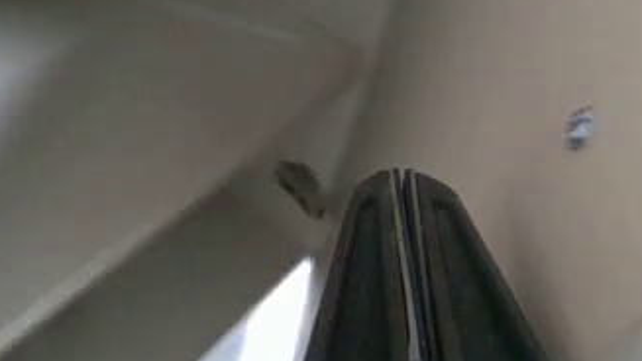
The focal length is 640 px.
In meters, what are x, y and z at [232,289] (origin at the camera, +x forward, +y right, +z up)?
(0.662, -0.091, -0.113)

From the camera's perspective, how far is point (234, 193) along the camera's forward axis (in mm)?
695

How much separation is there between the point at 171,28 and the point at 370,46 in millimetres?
145

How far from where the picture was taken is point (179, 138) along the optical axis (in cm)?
41.7

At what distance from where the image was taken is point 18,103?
0.409 meters

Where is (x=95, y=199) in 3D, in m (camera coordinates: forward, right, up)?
(0.374, -0.129, -0.011)

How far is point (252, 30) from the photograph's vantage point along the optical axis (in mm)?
497

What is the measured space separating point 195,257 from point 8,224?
1.087ft

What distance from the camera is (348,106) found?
0.523m

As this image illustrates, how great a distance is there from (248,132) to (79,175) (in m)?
0.109

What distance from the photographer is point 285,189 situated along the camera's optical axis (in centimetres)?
63.4

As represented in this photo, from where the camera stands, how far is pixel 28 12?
465 mm

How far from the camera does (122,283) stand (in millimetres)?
637

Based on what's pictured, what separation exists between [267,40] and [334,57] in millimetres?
52

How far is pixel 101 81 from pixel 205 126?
7.5cm

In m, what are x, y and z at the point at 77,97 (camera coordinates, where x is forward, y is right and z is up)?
(0.421, -0.154, 0.052)

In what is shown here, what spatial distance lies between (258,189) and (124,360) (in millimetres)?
207

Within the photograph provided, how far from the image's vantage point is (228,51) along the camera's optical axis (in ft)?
1.567
